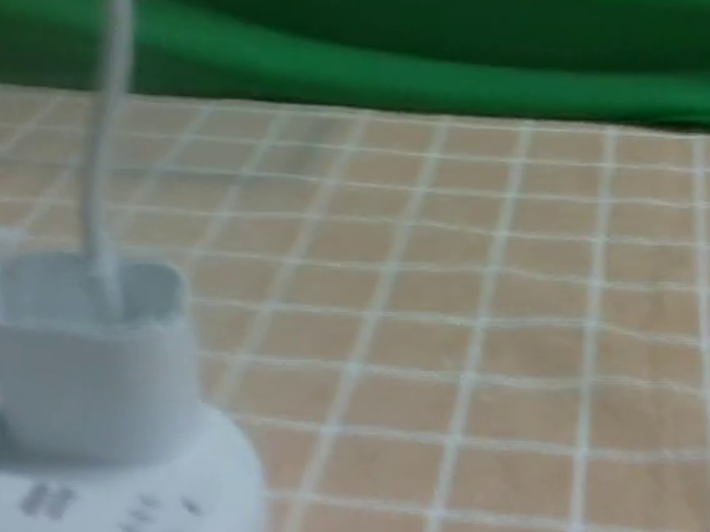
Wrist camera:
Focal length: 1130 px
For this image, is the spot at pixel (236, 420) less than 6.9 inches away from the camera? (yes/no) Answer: no
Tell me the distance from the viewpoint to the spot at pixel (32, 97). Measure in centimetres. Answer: 68.6 centimetres
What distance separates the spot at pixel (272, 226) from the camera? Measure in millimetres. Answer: 545 millimetres
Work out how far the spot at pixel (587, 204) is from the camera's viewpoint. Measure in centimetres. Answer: 54.4 centimetres
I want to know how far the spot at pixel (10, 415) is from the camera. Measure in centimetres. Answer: 37.7 centimetres
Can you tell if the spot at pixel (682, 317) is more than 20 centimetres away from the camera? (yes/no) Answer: yes
